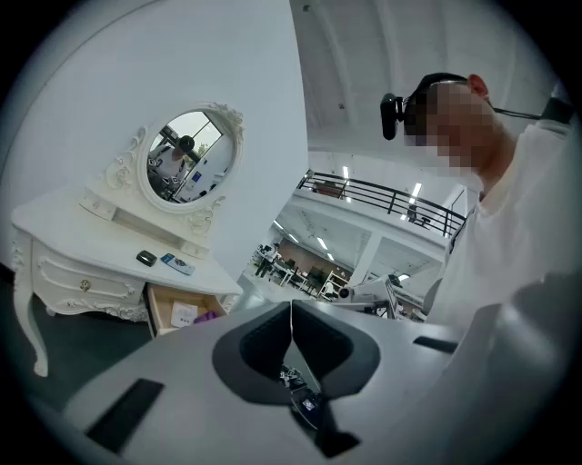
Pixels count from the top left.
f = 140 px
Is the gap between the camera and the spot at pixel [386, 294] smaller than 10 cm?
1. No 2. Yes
1
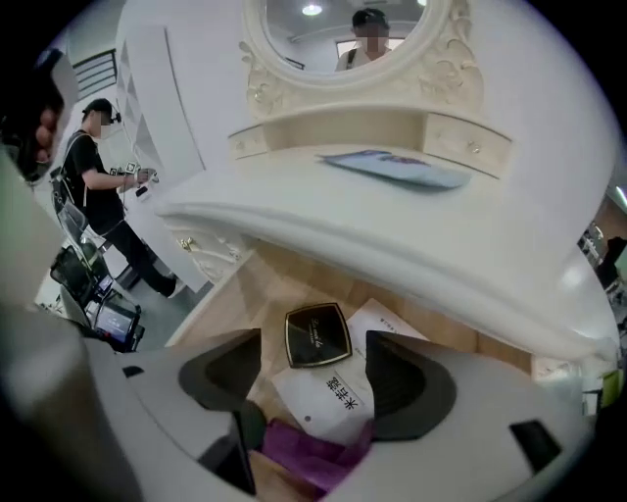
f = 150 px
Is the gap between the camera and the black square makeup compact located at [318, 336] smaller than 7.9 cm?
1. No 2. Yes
1
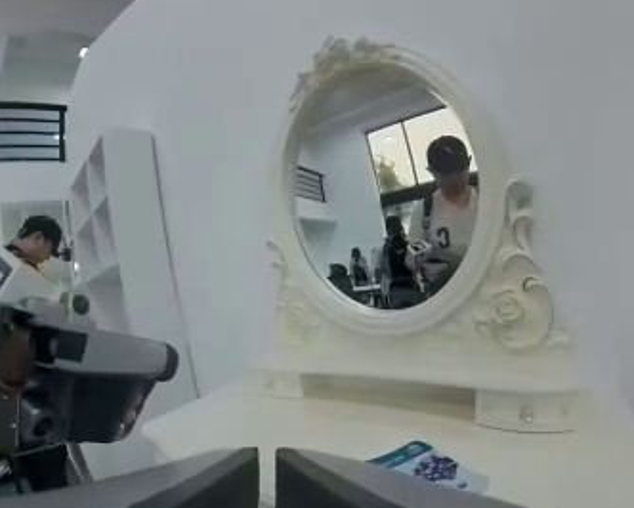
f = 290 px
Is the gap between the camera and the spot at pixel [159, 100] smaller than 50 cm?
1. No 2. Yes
1
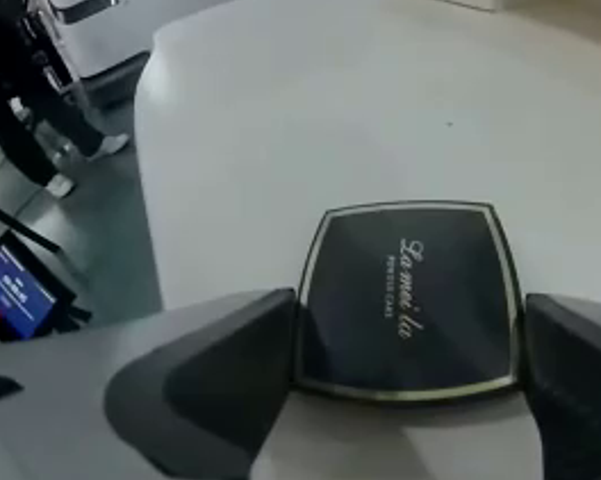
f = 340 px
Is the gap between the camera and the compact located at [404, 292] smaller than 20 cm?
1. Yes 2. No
1
